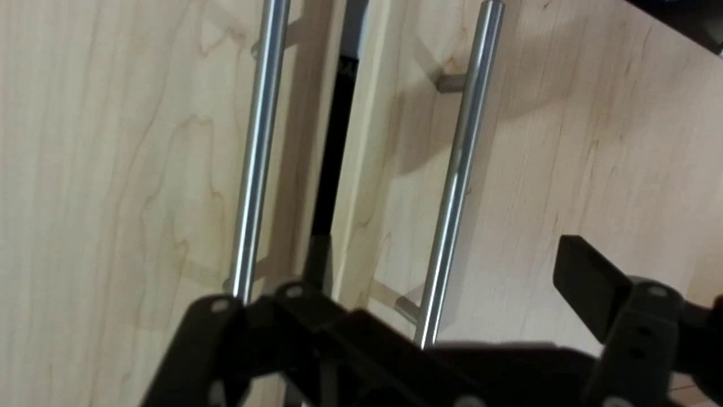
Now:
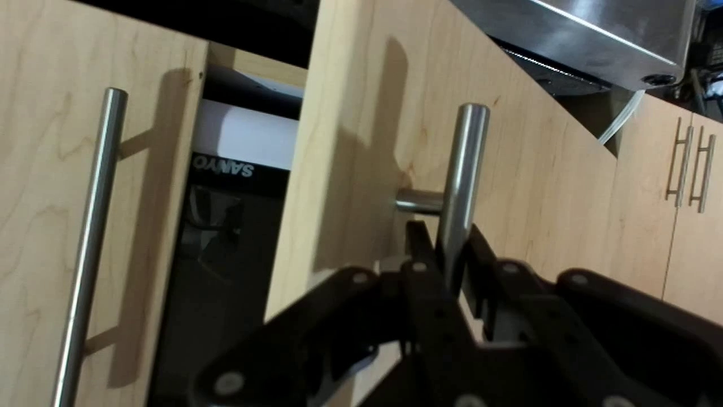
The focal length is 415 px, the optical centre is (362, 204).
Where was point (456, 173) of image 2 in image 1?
moved
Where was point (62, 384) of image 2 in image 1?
hidden
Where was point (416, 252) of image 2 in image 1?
on the gripper
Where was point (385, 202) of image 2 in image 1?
moved
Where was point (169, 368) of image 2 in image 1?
hidden
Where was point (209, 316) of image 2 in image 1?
hidden
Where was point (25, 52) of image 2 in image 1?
out of view
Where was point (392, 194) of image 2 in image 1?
moved
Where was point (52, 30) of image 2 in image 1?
out of view
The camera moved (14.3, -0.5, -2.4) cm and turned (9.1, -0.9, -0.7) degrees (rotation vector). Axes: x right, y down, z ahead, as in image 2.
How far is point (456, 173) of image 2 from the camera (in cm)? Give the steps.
Same point in image 1: it moved, so can't triangulate
Depth by eye ≈ 15.0 cm
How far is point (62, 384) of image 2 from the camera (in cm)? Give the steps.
Same point in image 1: hidden, so can't triangulate
Depth by eye ≈ 23.7 cm
